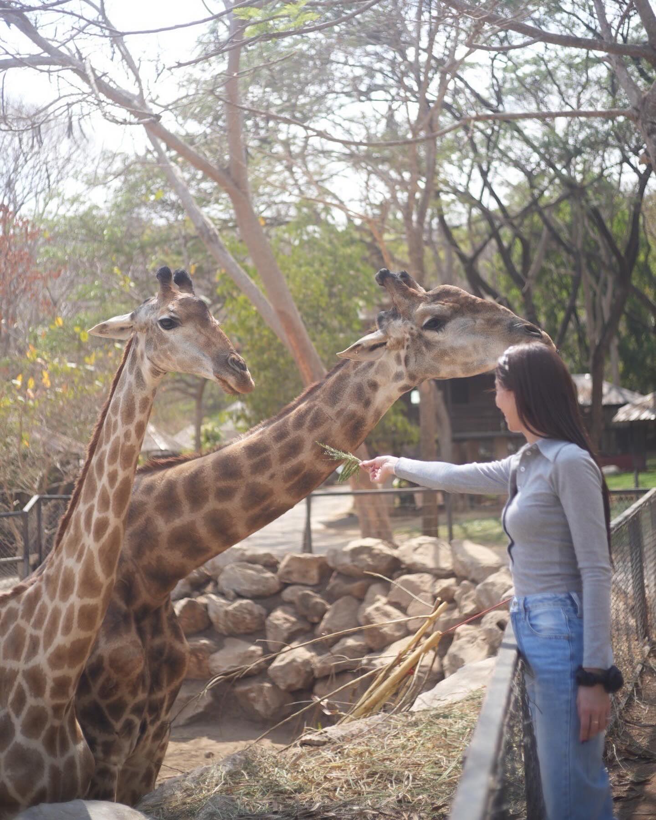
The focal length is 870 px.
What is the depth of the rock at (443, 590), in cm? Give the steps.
Opposite edges: (449, 577), (449, 603)
Real span ≈ 28.4 cm
Span in the image = 603 - 577 = 26 px
Depth = focal length × real span / span in the image = 870 × 28.4 / 26 = 950.3 cm
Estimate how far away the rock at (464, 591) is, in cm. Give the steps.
Opposite edges: (471, 582), (457, 605)
Real span ≈ 30.0 cm
Span in the image = √((471 - 457)² + (605 - 582)²) = 27 px
Depth = focal length × real span / span in the image = 870 × 30.0 / 27 = 966.7 cm
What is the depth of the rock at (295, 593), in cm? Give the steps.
Opposite edges: (282, 601), (310, 587)
Real span ≈ 36.6 cm
Span in the image = √((310 - 282)² + (601 - 587)²) = 31 px
Depth = focal length × real span / span in the image = 870 × 36.6 / 31 = 1027.2 cm
